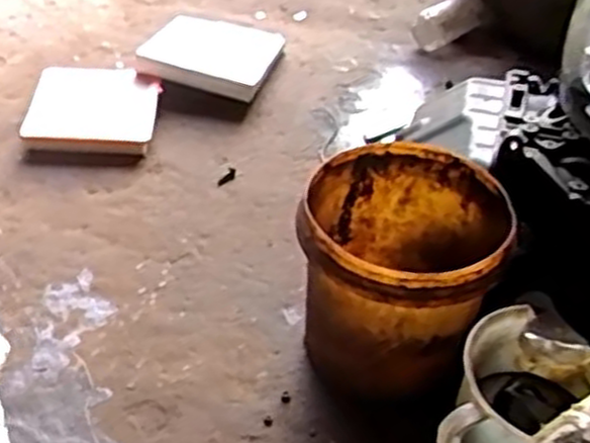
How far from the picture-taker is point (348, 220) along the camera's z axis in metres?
1.206

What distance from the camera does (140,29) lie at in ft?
6.140

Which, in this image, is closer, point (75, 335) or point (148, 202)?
point (75, 335)

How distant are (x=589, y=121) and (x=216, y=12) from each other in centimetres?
118.6

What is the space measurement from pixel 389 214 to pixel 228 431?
0.390m

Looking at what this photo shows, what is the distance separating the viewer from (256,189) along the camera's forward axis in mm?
1484

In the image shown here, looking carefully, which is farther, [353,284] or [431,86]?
[431,86]

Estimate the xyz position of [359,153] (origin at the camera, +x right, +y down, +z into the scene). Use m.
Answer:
(0.088, -0.095, 1.141)

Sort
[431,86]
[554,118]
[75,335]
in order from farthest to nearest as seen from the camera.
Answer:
[431,86] > [554,118] > [75,335]

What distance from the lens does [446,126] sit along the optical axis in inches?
53.59

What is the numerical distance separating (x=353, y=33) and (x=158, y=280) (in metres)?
0.998

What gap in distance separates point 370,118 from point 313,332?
2.196 ft

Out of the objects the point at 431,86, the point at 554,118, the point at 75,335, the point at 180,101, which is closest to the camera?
the point at 75,335

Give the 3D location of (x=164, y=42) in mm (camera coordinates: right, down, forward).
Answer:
(-289, -391, 1771)

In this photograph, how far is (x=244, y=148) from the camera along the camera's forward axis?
1587 millimetres

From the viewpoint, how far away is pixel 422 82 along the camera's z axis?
1850 millimetres

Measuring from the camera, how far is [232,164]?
1541mm

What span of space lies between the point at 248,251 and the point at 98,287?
255mm

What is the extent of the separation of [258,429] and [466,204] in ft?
1.374

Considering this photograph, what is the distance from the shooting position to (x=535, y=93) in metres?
1.394

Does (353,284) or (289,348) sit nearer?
(353,284)

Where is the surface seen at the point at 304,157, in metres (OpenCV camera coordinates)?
(0.016, -0.123, 1.565)

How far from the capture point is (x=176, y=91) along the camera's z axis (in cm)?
166.1
